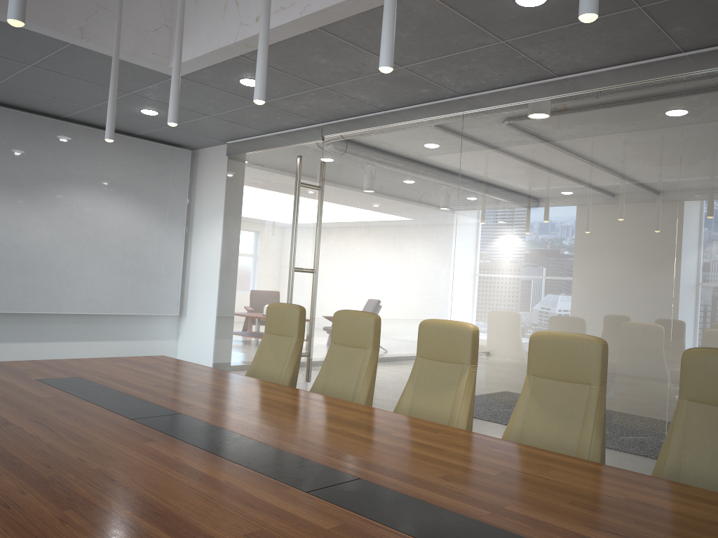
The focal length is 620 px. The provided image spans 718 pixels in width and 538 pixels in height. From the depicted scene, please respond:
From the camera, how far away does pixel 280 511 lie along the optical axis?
6.06 ft

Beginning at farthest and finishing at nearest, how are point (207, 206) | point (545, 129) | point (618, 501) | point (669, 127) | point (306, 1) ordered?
point (207, 206), point (545, 129), point (669, 127), point (306, 1), point (618, 501)

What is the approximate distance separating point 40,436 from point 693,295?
430 centimetres

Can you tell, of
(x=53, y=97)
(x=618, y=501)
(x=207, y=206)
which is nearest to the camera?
(x=618, y=501)

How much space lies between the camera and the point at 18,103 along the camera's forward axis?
24.5 ft

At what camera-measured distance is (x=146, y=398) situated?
336 centimetres

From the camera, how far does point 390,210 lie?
6.66m

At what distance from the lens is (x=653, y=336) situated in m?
4.74

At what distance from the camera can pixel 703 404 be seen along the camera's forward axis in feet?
9.46

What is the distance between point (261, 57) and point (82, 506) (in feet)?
8.89

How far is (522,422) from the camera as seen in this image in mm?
3418

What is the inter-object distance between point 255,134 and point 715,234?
5677mm

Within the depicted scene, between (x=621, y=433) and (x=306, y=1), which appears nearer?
(x=306, y=1)

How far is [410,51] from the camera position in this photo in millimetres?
5021

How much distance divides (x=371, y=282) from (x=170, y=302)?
3765 mm

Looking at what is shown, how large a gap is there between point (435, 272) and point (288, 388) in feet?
8.56

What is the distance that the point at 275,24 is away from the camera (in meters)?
4.68

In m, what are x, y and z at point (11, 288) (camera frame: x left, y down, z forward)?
(4.24, 0.24, 7.59)

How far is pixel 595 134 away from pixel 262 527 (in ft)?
14.7

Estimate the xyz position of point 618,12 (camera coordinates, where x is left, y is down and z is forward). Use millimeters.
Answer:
(-1710, -1696, 4104)

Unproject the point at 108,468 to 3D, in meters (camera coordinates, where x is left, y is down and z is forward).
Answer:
(0.86, 0.69, 2.14)

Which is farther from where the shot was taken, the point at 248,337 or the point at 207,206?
the point at 207,206

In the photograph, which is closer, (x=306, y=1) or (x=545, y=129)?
(x=306, y=1)
